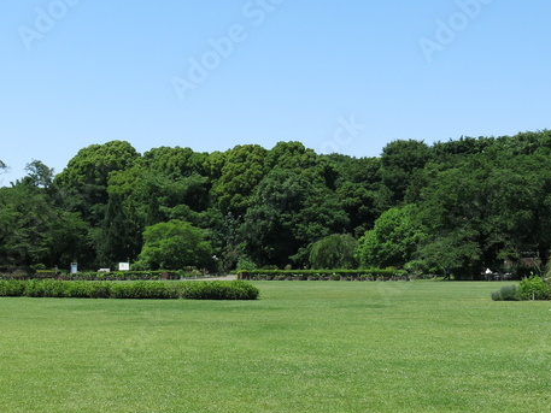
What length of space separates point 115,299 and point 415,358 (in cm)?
1899

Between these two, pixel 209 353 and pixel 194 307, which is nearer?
pixel 209 353

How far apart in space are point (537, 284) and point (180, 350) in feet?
59.9

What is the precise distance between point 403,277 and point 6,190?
33.4 m

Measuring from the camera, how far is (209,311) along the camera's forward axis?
2243cm

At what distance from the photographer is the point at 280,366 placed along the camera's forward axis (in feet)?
35.4

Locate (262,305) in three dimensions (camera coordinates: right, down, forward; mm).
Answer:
(-456, 3268, 25667)

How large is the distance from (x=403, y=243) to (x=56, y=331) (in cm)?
5355

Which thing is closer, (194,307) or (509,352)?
(509,352)

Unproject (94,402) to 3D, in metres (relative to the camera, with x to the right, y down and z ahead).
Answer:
(-1.87, 2.05, 7.81)

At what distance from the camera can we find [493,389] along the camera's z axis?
931cm

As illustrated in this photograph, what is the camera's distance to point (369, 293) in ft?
116

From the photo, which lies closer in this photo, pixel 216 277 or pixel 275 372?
pixel 275 372

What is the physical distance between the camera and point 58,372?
9.80 metres

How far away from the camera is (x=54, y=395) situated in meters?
8.17

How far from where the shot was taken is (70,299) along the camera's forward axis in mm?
28596

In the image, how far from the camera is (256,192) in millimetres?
80116

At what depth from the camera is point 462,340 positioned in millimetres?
14561

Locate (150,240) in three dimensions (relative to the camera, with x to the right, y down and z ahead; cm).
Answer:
(-1141, 308, 7007)

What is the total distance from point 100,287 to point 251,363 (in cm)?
1991

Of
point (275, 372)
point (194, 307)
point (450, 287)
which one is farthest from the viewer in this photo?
point (450, 287)

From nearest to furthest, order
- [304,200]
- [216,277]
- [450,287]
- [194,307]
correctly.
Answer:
[194,307] → [450,287] → [216,277] → [304,200]

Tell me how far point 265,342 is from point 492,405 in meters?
6.01
